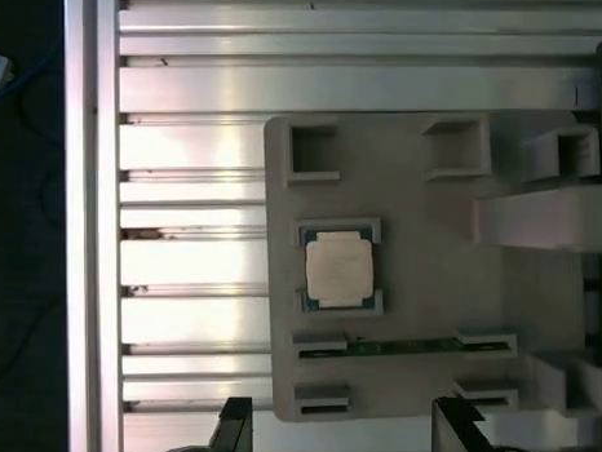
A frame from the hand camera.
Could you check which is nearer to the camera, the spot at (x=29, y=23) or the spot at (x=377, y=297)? The spot at (x=377, y=297) is closer to the camera.
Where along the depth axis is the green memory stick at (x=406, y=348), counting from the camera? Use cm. Its depth is about 34.3 cm.
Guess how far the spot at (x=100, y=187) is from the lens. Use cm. The depth is 35.2 cm.
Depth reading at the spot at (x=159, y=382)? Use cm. The depth is 35.6 cm.
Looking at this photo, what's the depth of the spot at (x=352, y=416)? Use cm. That's 35.0 cm.
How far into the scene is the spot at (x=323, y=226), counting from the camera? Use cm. About 33.7 cm.
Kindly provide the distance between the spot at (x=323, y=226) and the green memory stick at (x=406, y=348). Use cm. About 9.9 cm apart.
